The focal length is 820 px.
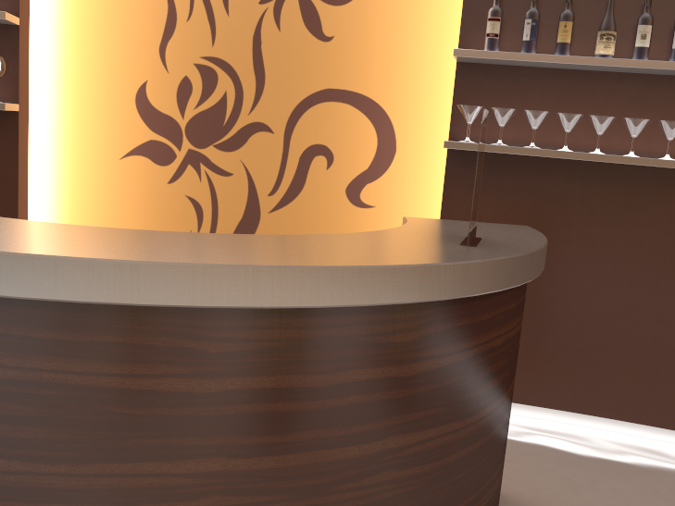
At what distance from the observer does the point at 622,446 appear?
4010 mm

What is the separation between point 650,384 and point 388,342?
2419 millimetres

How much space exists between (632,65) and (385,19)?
164 centimetres

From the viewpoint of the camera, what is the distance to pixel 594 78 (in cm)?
395

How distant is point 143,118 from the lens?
501 centimetres

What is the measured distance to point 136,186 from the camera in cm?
506

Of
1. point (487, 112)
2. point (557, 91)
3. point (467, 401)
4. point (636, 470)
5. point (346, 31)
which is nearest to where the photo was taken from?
point (467, 401)

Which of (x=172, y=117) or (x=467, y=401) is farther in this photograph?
(x=172, y=117)

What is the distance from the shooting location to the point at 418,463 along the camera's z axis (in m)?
2.27

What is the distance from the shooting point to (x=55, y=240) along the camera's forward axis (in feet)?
6.40

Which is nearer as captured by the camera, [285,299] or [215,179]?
[285,299]

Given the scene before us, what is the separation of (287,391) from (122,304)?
45 cm

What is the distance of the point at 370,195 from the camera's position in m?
4.98

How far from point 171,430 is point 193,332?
241 mm

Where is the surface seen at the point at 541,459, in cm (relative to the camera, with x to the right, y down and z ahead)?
(95, 96, 375)

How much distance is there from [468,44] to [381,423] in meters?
2.48

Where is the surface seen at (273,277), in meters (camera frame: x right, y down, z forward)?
(-0.14, 0.05, 1.86)

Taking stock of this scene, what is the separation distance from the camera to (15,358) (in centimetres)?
184

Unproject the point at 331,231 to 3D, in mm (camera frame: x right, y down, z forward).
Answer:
(-39, -128, 5021)

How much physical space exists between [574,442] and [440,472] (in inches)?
74.9

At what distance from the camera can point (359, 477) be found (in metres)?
2.13

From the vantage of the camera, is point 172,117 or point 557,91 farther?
point 172,117

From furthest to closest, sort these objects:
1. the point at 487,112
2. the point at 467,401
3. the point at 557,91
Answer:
the point at 557,91
the point at 487,112
the point at 467,401
